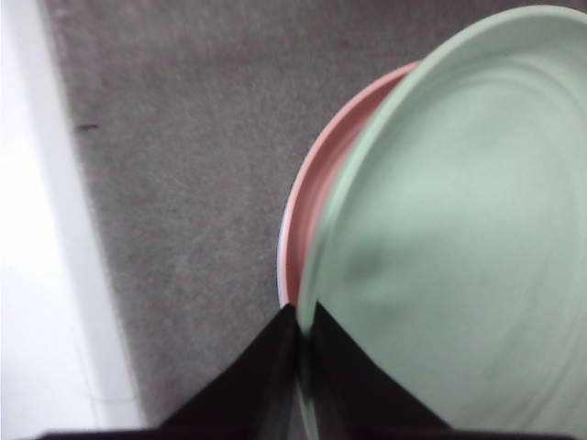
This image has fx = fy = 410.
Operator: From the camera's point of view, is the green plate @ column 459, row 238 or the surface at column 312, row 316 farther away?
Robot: green plate @ column 459, row 238
